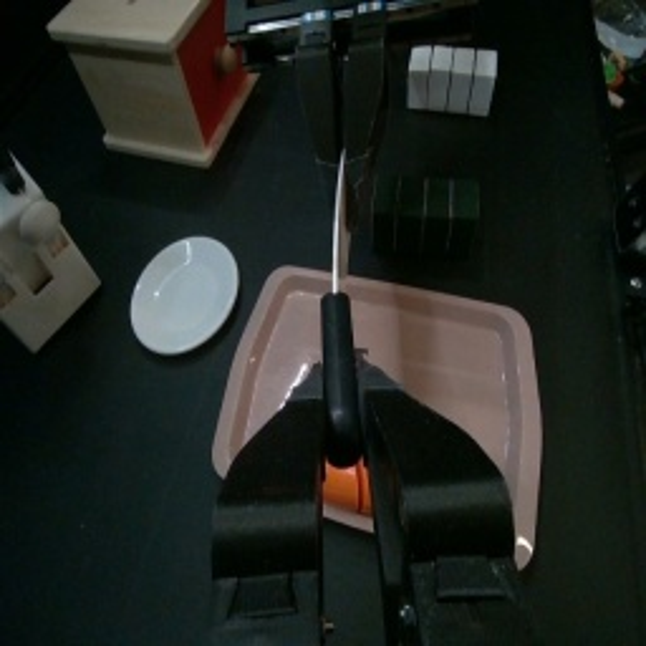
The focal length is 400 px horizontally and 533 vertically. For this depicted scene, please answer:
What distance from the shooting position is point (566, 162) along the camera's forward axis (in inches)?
14.78

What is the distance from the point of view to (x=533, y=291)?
32.0 centimetres

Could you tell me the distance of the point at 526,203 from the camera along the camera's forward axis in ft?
1.180

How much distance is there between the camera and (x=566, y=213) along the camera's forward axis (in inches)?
13.77

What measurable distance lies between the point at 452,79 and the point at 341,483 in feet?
1.095

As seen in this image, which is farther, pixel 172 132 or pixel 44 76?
pixel 44 76

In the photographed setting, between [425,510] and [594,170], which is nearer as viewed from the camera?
[425,510]

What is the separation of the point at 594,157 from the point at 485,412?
0.782 ft

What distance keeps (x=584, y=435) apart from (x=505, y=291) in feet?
0.326

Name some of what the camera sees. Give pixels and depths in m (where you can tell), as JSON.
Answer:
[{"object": "tray", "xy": [480, 379], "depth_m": 0.292}, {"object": "white plate", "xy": [182, 291], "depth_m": 0.355}, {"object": "carrot", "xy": [352, 480]}, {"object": "knife", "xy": [344, 228]}]

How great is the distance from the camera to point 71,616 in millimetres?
254

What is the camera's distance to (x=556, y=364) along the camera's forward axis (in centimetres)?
29.1

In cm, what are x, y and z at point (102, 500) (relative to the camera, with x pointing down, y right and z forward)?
(9.5, -16.2, 28.5)

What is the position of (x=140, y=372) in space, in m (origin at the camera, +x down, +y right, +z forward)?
(0.029, -0.154, 0.328)

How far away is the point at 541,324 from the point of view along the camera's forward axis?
30.7 cm

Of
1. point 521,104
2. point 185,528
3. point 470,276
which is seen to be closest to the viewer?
point 185,528

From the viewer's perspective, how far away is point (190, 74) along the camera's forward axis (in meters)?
0.393

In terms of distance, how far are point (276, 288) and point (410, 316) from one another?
11.3cm
